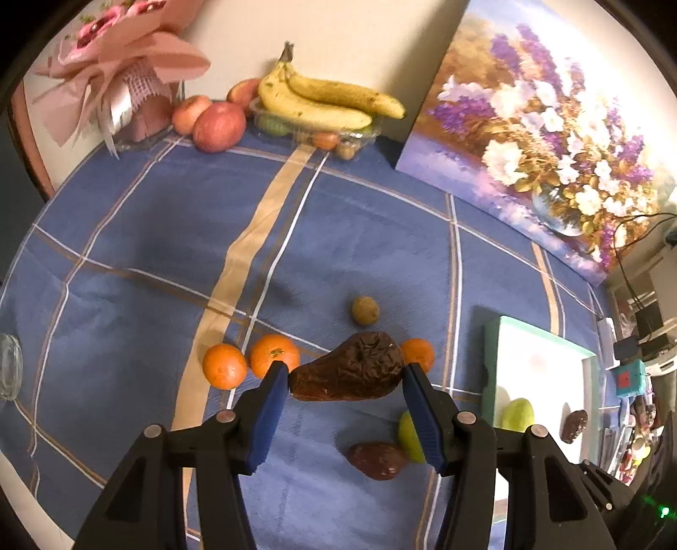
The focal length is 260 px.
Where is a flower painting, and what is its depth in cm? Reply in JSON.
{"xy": [525, 128], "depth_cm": 24.8}
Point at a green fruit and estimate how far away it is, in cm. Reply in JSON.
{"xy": [518, 415], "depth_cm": 20.4}
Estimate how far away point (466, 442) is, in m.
0.060
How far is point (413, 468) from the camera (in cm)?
19.3
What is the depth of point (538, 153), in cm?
26.8
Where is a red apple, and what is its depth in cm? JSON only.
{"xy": [219, 127], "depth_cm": 25.6}
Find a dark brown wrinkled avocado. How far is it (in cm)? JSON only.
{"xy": [365, 367], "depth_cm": 11.1}
